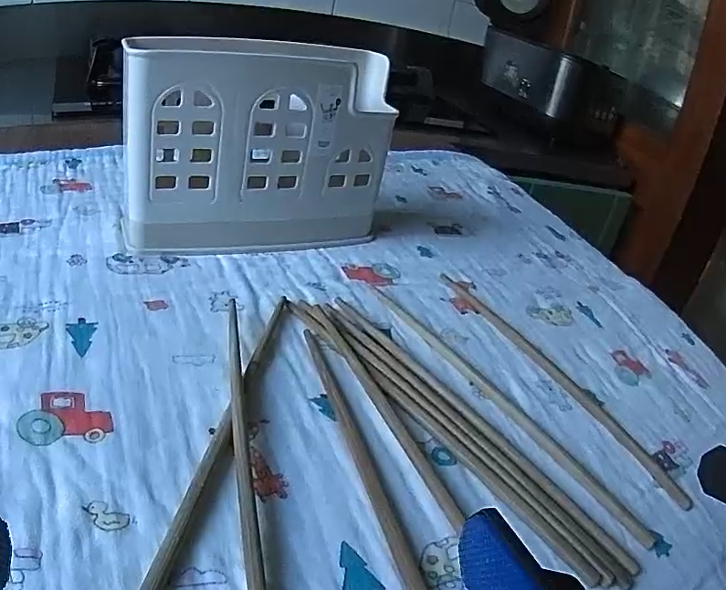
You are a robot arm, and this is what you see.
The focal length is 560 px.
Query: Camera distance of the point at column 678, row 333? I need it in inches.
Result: about 18.5 in
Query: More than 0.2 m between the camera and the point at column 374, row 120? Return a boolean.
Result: true
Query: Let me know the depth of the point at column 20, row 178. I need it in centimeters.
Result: about 43.7 cm
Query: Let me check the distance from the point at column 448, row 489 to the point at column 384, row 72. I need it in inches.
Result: about 12.2 in
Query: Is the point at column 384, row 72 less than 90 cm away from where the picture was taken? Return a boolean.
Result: true
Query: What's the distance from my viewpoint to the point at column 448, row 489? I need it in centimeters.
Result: about 25.6 cm
